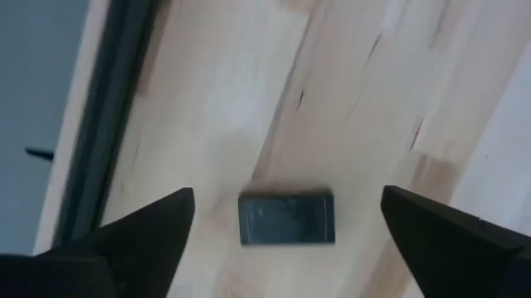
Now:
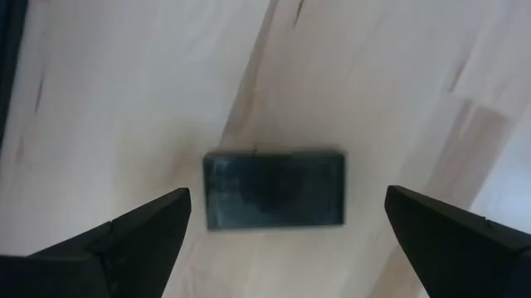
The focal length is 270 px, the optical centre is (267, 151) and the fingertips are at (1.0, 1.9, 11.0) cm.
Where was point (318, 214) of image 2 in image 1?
[316, 235]
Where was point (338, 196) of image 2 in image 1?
[328, 224]
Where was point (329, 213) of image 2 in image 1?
[324, 234]
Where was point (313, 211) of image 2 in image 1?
[311, 234]
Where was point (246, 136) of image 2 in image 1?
[267, 181]
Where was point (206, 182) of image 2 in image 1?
[239, 212]
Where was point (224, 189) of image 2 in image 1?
[252, 218]
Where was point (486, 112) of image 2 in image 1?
[439, 162]
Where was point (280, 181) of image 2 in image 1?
[289, 213]
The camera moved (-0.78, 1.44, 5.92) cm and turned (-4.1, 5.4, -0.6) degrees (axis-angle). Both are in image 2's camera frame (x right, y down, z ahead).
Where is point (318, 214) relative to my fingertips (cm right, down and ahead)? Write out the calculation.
Match in image 1: (316, 235)
Lens distortion: small
Without the rotation = (316, 235) rotated by (4.1, -5.4, 0.6) degrees = (289, 214)
Shift in x = 289 − 318 = -29 px
Pixels from centre = 289 − 267 = 22 px
Depth = (focal length × move right − pixels from centre × move ahead) ÷ shift = (270 × (-0.78) − 22 × 5.92) ÷ (-29) = (-210.6 − 130.24) ÷ (-29) = -340.84 ÷ (-29) = 11.8 cm
Right of the camera = (x − centre x) × depth ÷ focal length = (318 − 267) × 11.8 ÷ 270 = 2.2 cm
Down from the camera = (y − centre y) × depth ÷ focal length = (214 − 151) × 11.8 ÷ 270 = 2.8 cm
From the fingertips = (right, down, depth) − fingertips = (2.2, 2.8, 11.8) − (1.0, 1.9, 11.0) = (1.2, 0.9, 0.8) cm
Between the fingers? maybe
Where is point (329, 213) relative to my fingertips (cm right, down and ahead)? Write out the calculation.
Match in image 1: (324, 234)
Lens distortion: small
Without the rotation = (324, 234) rotated by (4.1, -5.4, 0.6) degrees = (296, 213)
Shift in x = 296 − 329 = -33 px
Pixels from centre = 296 − 267 = 29 px
Depth = (focal length × move right − pixels from centre × move ahead) ÷ shift = (270 × (-0.78) − 29 × 5.92) ÷ (-33) = (-210.6 − 171.68) ÷ (-33) = -382.28 ÷ (-33) = 11.6 cm
Right of the camera = (x − centre x) × depth ÷ focal length = (329 − 267) × 11.6 ÷ 270 = 2.7 cm
Down from the camera = (y − centre y) × depth ÷ focal length = (213 − 151) × 11.6 ÷ 270 = 2.7 cm
From the fingertips = (right, down, depth) − fingertips = (2.7, 2.7, 11.6) − (1.0, 1.9, 11.0) = (1.7, 0.8, 0.6) cm
Between the fingers? yes
